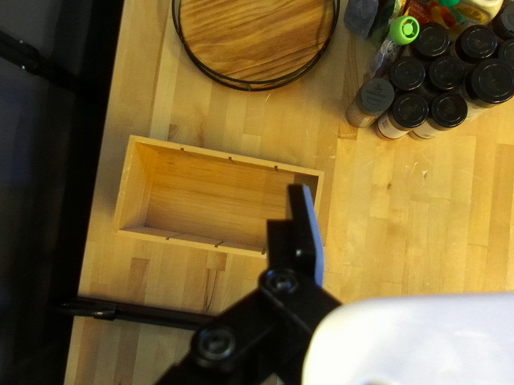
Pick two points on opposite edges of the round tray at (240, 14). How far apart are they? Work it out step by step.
Actual size ≈ 24.7 cm
Opposite edges: (172, 14), (338, 14)
Apparent size = 338 - 172 = 166 px
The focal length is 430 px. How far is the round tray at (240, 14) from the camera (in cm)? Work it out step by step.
Depth = focal length * actual size / apparent size = 430 * 24.7 / 166 = 64.0 cm
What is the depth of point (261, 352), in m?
0.099
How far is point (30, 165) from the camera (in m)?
0.739
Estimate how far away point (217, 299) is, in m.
0.631
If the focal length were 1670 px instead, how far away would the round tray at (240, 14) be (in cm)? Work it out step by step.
Depth = focal length * actual size / apparent size = 1670 * 24.7 / 166 = 248.5 cm
